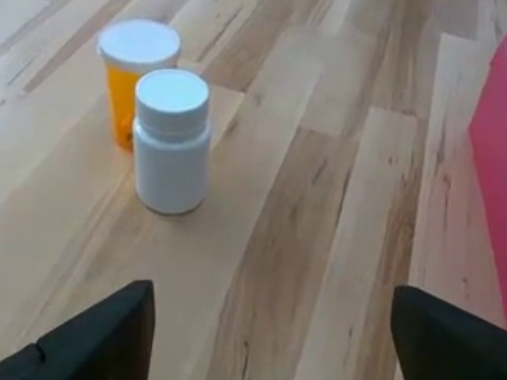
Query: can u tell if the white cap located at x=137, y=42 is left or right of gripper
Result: Left.
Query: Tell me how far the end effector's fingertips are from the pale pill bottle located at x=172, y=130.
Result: I'd put it at 15.0 cm.
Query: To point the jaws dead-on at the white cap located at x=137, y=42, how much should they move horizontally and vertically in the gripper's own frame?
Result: You'd move 6.5 cm left and 5.6 cm up.
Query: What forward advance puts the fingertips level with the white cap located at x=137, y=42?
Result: The white cap located at x=137, y=42 is 19.4 cm ahead.
